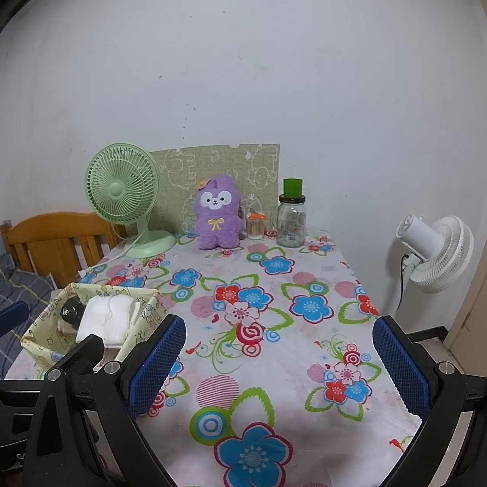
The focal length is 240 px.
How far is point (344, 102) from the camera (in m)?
0.625
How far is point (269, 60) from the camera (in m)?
0.550
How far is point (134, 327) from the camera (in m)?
0.229
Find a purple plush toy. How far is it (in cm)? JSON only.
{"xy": [219, 226], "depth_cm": 63.0}
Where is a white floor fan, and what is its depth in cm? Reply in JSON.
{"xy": [441, 247], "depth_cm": 64.1}
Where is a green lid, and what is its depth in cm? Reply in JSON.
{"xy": [292, 186], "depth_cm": 60.3}
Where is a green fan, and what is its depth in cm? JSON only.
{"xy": [122, 185], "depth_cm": 46.1}
